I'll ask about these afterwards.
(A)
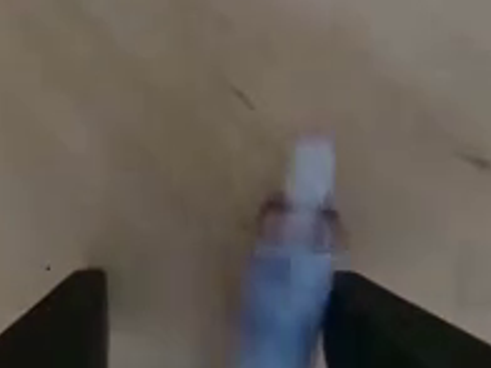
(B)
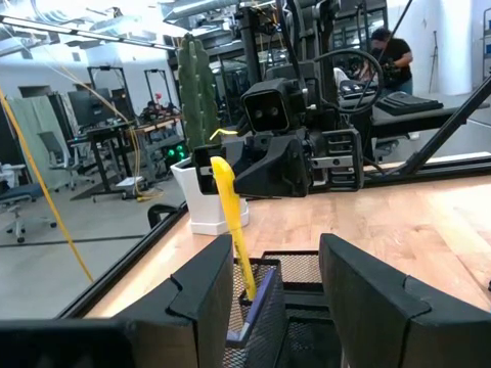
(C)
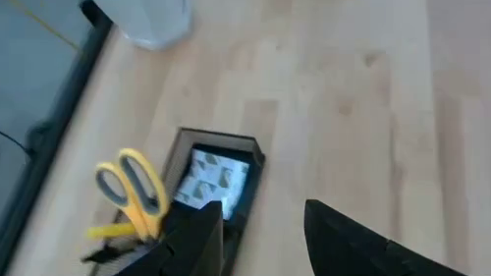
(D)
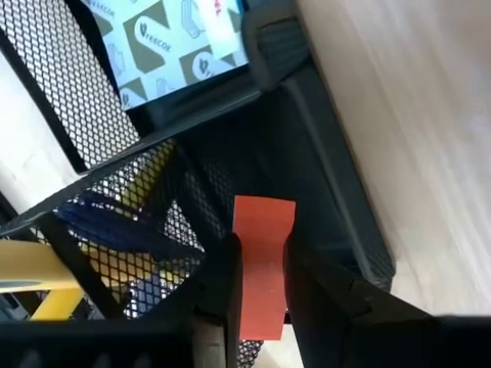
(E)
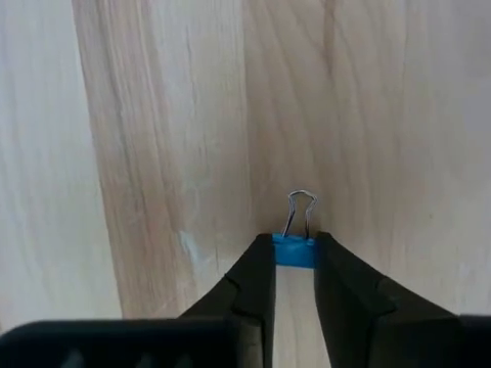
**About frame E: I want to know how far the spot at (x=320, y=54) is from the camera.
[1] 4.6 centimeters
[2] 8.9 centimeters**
2

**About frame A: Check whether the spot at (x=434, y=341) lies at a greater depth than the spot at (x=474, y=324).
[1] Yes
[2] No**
2

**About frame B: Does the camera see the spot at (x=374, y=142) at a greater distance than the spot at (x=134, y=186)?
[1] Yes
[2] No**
2

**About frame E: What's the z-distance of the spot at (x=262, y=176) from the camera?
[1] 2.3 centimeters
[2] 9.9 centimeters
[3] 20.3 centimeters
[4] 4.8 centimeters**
2

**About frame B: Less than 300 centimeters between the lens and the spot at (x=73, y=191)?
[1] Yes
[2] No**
2

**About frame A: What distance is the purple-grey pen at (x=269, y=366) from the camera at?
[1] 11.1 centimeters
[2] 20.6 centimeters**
1

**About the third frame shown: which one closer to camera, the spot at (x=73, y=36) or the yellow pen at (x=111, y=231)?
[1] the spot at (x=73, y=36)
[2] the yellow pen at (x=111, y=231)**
2

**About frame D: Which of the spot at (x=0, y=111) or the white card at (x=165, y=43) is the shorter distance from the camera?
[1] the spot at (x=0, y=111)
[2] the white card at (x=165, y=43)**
2

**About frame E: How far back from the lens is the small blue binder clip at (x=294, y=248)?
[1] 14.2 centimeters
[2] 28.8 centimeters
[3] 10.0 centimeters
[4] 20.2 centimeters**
3

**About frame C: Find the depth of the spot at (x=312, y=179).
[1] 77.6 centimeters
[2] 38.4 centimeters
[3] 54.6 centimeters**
2

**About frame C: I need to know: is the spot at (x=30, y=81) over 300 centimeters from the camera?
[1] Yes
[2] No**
2

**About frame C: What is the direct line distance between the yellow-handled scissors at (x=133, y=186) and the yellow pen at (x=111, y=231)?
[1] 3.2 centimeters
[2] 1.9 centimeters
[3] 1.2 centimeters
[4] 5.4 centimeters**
4

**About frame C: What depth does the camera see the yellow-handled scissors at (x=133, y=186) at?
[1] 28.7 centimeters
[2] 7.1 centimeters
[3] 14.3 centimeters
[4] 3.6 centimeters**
1

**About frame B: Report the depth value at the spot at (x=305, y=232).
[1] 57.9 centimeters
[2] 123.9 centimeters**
1

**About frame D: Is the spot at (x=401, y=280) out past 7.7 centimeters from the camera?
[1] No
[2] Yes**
2

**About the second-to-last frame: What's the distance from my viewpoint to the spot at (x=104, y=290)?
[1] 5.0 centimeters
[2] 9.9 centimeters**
2

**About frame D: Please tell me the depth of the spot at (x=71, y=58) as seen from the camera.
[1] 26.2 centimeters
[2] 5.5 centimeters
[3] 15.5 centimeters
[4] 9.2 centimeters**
3

